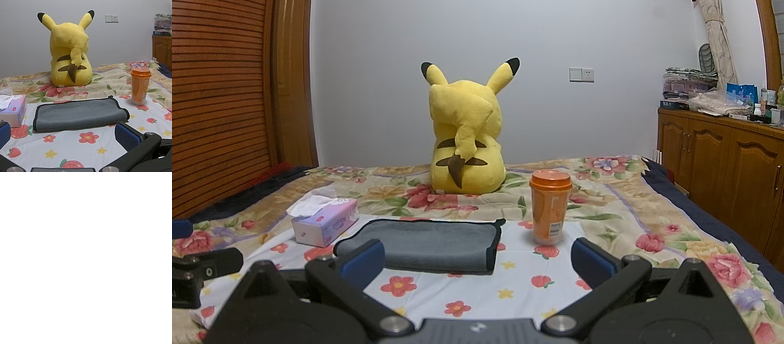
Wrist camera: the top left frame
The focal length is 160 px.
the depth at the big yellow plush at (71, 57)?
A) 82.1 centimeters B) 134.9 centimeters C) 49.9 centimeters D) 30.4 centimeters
A)
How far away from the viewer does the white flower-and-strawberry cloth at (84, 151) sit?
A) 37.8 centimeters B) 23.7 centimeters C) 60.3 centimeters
A)
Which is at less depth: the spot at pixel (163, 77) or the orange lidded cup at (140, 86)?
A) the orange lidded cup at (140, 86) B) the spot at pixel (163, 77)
A)
